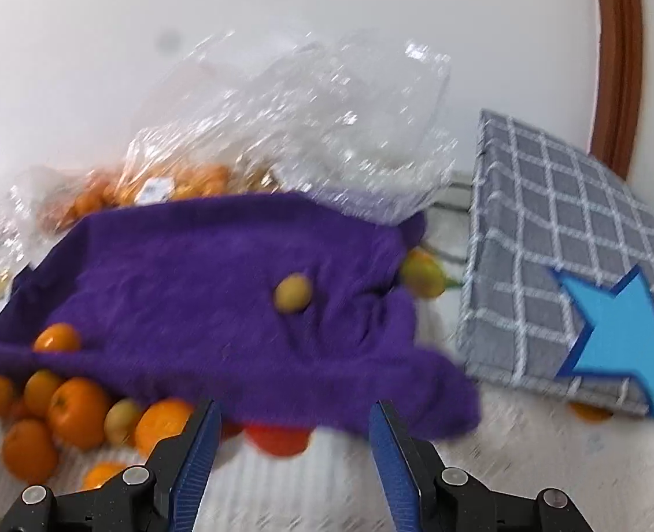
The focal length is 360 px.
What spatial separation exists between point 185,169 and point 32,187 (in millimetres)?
216

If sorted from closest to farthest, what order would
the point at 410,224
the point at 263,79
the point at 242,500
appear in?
the point at 242,500 → the point at 410,224 → the point at 263,79

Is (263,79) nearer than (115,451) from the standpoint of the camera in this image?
No

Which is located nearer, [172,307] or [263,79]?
[172,307]

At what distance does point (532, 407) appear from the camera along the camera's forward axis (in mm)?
176

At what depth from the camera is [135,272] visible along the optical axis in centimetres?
29.8

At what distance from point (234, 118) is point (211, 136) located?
0.037 meters

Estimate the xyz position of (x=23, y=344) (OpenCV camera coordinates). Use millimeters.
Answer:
(-260, 58, 220)

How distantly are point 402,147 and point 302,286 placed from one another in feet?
0.549

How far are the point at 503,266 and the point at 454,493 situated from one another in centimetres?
22.1

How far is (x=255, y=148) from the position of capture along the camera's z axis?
393 millimetres

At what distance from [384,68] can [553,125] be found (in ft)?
1.158

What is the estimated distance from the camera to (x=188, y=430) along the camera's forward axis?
0.087 metres

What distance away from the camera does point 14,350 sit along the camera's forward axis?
6.98 inches

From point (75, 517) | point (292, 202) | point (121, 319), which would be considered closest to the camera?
point (75, 517)

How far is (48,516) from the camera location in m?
0.044

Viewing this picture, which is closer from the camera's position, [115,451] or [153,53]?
[115,451]

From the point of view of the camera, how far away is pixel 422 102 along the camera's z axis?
0.274m

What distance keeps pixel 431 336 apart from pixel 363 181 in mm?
159

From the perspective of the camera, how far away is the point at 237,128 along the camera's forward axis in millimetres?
407

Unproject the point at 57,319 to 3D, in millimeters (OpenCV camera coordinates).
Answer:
(-240, 39, 250)

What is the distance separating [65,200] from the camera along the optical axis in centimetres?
38.4

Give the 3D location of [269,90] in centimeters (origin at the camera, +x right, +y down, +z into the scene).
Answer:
(-6.3, -21.1, 38.4)
